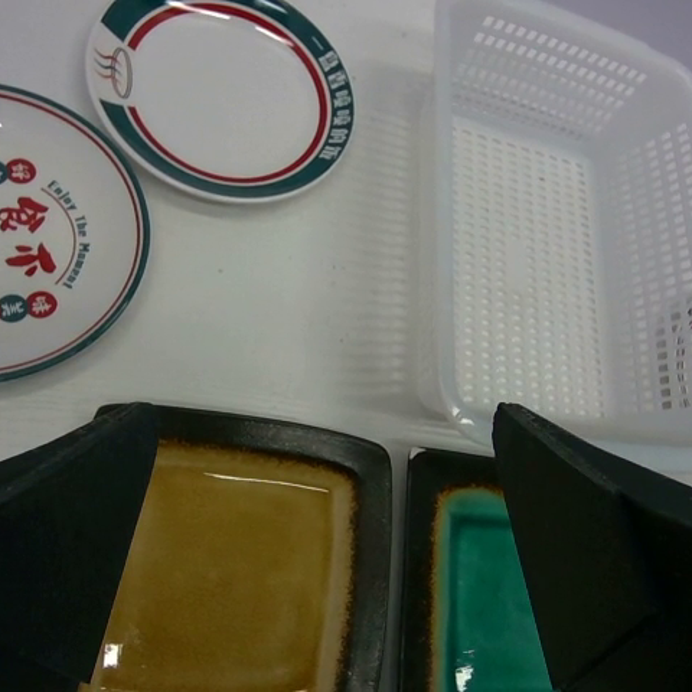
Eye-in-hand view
Comparing the teal plate at (467, 633) and the plastic bin at (583, 299), the object at the greater distance from the gripper's fingertips is the plastic bin.
The round banded plate at (224, 94) is the target; the vertical direction the plastic bin at (583, 299) needs to travel in the image is up.
Carrying the round banded plate at (224, 94) to the teal plate at (467, 633) means a horizontal move to the right in the frame.
